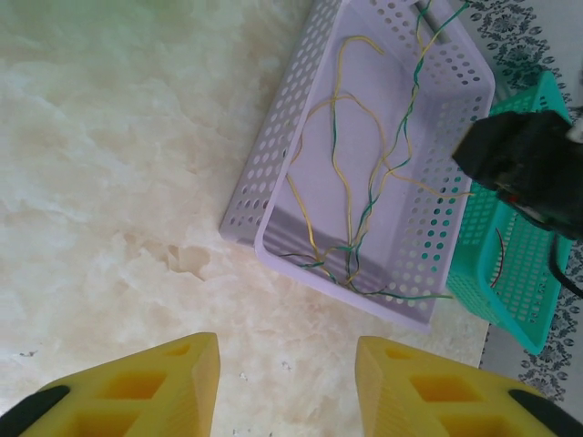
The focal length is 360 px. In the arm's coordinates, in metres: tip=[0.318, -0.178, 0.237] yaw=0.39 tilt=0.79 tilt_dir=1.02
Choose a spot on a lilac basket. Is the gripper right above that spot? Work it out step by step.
Lilac basket: at (407, 248)
Where the gripper would land: (100, 260)
Gap right in the picture ≈ 0.343 m
Gap up in the picture ≈ -0.006 m, after correcting for the viewing angle (in raw pixels, the point is above the landing spot)
Picture right, in the arm's axes = (cos(yaw), sin(yaw)) = (cos(0.39), sin(0.39)) = (0.925, 0.380)
Picture up, in the arm's axes = (-sin(yaw), cos(yaw)) = (-0.380, 0.925)
Move = gap right × picture right + gap up × picture up = 0.343 × (0.925, 0.380) + (-0.006) × (-0.380, 0.925) = (0.320, 0.125) m
Goal = tip + move = (0.318, -0.178) + (0.320, 0.125) = (0.638, -0.053) m
Length of the move = √(0.320² + 0.125²) = 0.344 m
Lined up (within 0.02 m)? 0.344 ≥ 0.02, so no
